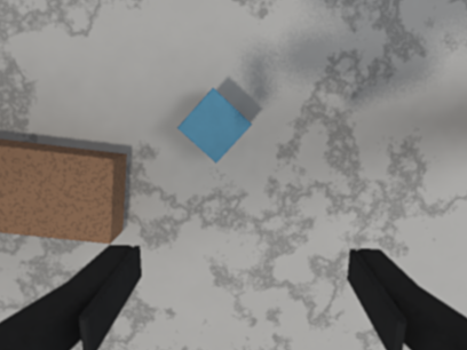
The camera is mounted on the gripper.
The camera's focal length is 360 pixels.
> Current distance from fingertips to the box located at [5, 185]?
It measures 29 cm.
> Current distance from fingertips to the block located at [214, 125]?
It measures 19 cm.
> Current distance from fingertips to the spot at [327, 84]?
It measures 27 cm.
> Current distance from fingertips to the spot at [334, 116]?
It measures 26 cm.
